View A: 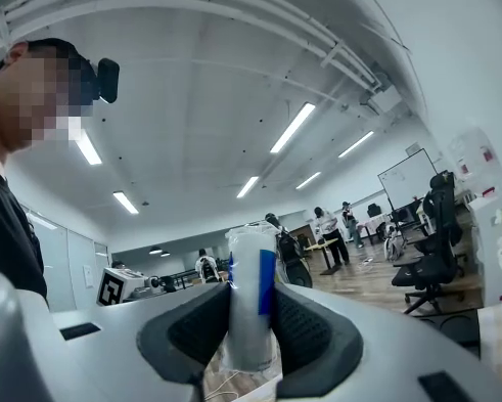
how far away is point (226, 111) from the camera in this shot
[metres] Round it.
About 2.8m
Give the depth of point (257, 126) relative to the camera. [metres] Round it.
About 3.4m
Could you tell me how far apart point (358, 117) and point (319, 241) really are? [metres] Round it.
About 3.6m
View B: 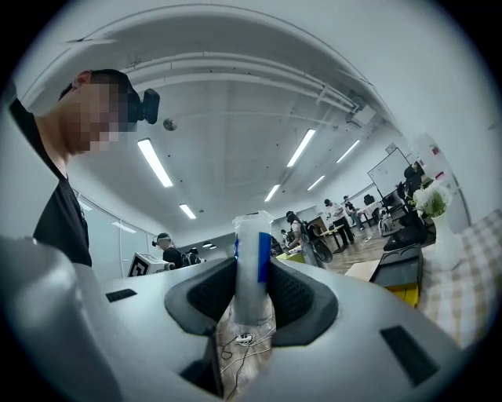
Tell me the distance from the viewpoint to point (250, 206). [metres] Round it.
About 6.0m
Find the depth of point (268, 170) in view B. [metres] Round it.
About 4.6m
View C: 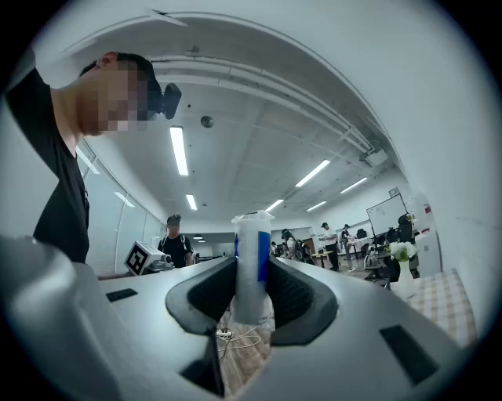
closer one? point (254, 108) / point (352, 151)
Point (254, 108)
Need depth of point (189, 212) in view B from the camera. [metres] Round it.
About 3.6m
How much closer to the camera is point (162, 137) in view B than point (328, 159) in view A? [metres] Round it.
3.4m
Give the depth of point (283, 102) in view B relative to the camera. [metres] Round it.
About 2.3m
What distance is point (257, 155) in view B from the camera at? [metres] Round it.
About 3.7m
